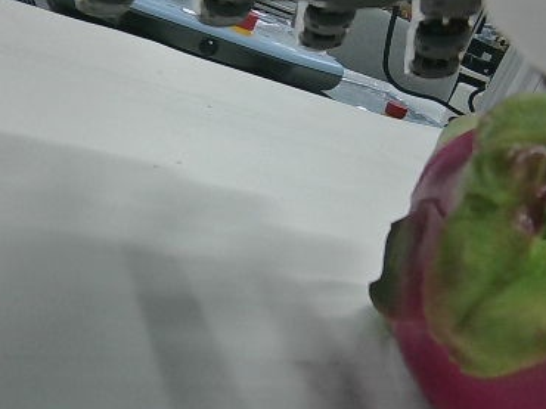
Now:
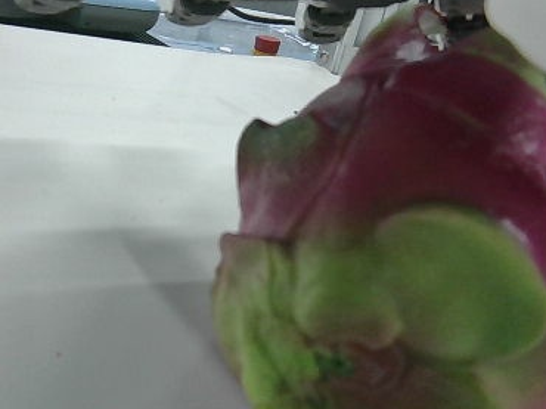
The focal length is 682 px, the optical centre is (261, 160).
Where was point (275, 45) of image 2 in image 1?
[402, 111]
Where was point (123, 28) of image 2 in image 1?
[314, 85]
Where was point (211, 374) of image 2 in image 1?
hidden
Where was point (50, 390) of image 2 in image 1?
hidden
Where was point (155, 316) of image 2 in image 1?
hidden
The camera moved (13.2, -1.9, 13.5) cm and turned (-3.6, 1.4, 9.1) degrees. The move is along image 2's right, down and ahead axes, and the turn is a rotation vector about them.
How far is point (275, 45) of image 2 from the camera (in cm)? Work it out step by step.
Same point in image 1: (402, 111)
Lens distortion: small
With the camera's turn undone = (402, 111) rotated by (3.6, -1.4, -9.1) degrees = (373, 48)
Disparity in x = 373 - 275 = 98 px
Pixels from centre = 373 - 261 = 112 px
Depth = (focal length × move right - pixels from centre × move ahead) / disparity = (682 × 13.2 - 112 × 13.5) / 98 = (9002.4 - 1512) / 98 = 7490.4 / 98 = 76.4 cm
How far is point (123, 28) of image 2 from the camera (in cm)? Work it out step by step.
Same point in image 1: (314, 85)
Lens distortion: small
With the camera's turn undone = (314, 85) rotated by (3.6, -1.4, -9.1) degrees = (282, 35)
Disparity in x = 282 - 123 = 159 px
Pixels from centre = 282 - 261 = 21 px
Depth = (focal length × move right - pixels from centre × move ahead) / disparity = (682 × 13.2 - 21 × 13.5) / 159 = (9002.4 - 283.5) / 159 = 8718.9 / 159 = 54.8 cm
